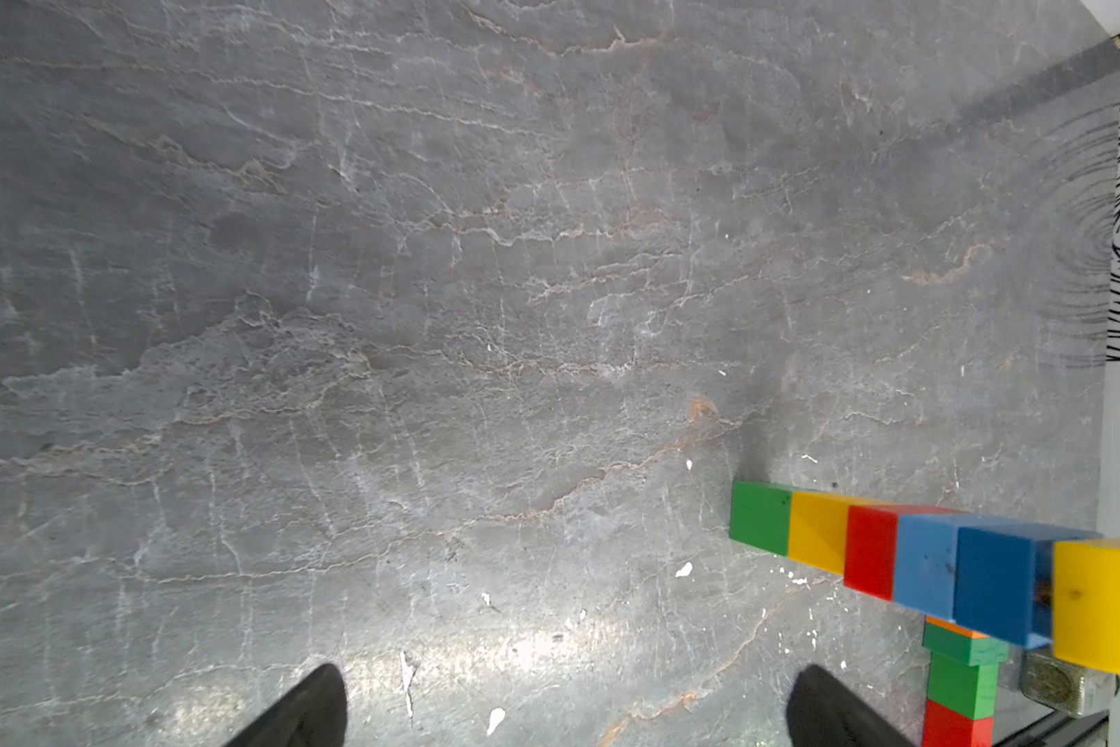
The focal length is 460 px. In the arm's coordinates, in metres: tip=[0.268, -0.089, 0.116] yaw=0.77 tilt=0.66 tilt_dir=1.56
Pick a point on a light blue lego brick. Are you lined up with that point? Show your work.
Light blue lego brick: at (927, 532)
Where the gripper would land if lowered straight down: (445, 548)
Error right in the picture ≈ 0.147 m
Error up in the picture ≈ 0.011 m
Picture right, in the arm's axes = (cos(yaw), sin(yaw)) = (cos(0.77), sin(0.77)) = (0.718, 0.696)
Picture up, in the arm's axes = (-sin(yaw), cos(yaw)) = (-0.696, 0.718)
Move = error right × picture right + error up × picture up = 0.147 × (0.718, 0.696) + 0.011 × (-0.696, 0.718) = (0.098, 0.110) m
Goal = tip + move = (0.268, -0.089) + (0.098, 0.110) = (0.366, 0.021) m
Length of the move = √(0.098² + 0.110²) = 0.147 m
Lined up (within 0.02 m)? 0.147 ≥ 0.02, so no
